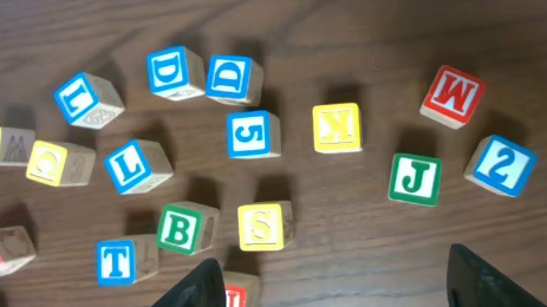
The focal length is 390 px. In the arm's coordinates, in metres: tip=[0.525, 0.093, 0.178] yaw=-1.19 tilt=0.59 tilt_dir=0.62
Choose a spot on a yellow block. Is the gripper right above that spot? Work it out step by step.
Yellow block: pixel (337, 137)
Going straight down, the gripper lands at: (366, 229)
Offset right in the image ≈ -0.016 m
Offset up in the image ≈ 0.061 m
Image right, in the arm's axes = (cos(yaw), sin(yaw)) = (cos(-1.19), sin(-1.19)) = (0.372, -0.928)
Image up, in the arm's axes = (-sin(yaw), cos(yaw)) = (0.928, 0.372)
Move = offset right × image right + offset up × image up = -0.016 × (0.372, -0.928) + 0.061 × (0.928, 0.372) = (0.051, 0.038) m
New position = tip + move = (0.525, 0.093) + (0.051, 0.038) = (0.576, 0.131) m
Distance to move = √(0.051² + 0.038²) = 0.064 m
Lined up (within 0.02 m)? 0.064 ≥ 0.02, so no
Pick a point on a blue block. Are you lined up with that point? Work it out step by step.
Blue block: pixel (114, 252)
Going straight down, the gripper lands at: (366, 229)
Offset right in the image ≈ -0.177 m
Offset up in the image ≈ -0.016 m
Image right, in the arm's axes = (cos(yaw), sin(yaw)) = (cos(-1.19), sin(-1.19)) = (0.372, -0.928)
Image up, in the arm's axes = (-sin(yaw), cos(yaw)) = (0.928, 0.372)
Move = offset right × image right + offset up × image up = -0.177 × (0.372, -0.928) + (-0.016) × (0.928, 0.372) = (-0.081, 0.158) m
New position = tip + move = (0.525, 0.093) + (-0.081, 0.158) = (0.444, 0.251) m
Distance to move = √((-0.081)² + 0.158²) = 0.178 m
Lined up (within 0.02 m)? 0.178 ≥ 0.02, so no
